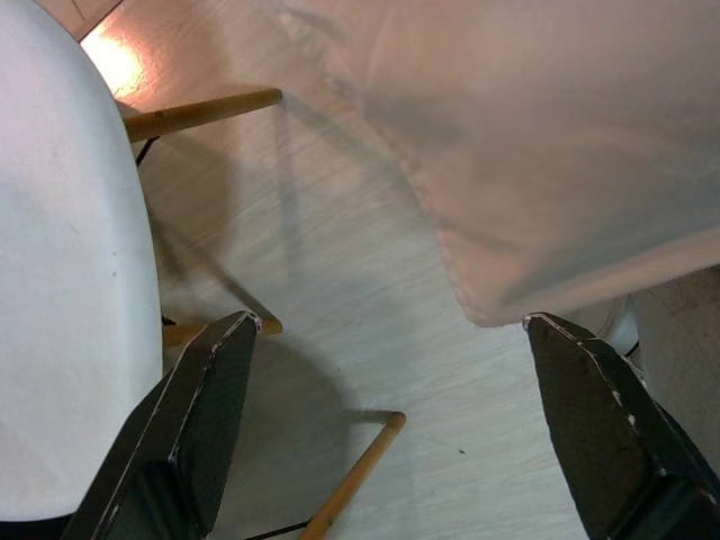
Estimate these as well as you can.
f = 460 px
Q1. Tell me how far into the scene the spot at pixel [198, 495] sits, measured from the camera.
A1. 0.074m

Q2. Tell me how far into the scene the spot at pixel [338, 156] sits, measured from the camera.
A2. 0.610m

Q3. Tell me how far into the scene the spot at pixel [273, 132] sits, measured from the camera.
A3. 0.638m

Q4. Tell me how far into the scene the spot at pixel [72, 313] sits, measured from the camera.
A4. 0.286m

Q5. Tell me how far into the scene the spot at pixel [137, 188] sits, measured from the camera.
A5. 0.269m

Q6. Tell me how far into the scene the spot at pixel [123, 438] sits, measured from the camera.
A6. 0.069m

